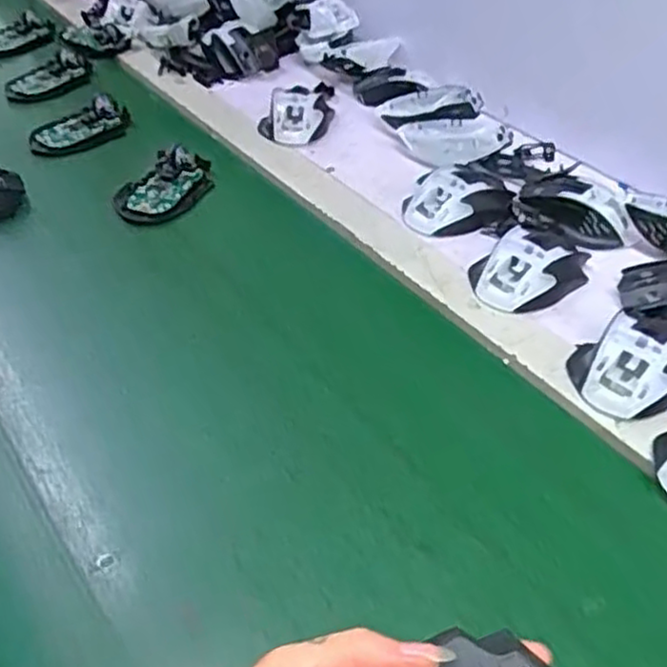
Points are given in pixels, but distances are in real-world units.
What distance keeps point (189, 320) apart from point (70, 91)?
45.3cm

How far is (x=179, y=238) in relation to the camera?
0.656 m

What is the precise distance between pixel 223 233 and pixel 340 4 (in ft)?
1.510

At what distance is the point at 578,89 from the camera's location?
3.295 ft

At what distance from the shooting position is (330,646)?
252 millimetres

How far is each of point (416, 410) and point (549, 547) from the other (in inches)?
4.99

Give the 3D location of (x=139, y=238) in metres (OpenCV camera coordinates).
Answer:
(-0.179, -0.087, 0.659)

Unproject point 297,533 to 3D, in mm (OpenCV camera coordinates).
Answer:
(-23, 125, 442)

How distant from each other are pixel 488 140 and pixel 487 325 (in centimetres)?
26.8

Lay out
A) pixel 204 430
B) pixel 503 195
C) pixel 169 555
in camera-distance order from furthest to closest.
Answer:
pixel 503 195 → pixel 204 430 → pixel 169 555

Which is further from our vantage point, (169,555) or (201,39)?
(201,39)

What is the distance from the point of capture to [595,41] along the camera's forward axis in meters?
0.950

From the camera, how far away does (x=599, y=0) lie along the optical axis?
2.982ft

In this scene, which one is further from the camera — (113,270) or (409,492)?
(113,270)

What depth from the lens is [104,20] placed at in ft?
3.322

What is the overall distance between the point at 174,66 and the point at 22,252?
41.8 cm

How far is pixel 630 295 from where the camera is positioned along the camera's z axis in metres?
0.593

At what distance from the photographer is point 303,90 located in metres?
0.825

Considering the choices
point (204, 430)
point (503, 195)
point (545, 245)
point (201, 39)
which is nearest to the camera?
point (204, 430)

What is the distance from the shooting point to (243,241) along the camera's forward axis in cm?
63.7

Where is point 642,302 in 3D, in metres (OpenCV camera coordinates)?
(0.250, -0.025, 0.586)

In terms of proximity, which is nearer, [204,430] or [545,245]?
[204,430]

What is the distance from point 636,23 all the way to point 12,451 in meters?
0.871
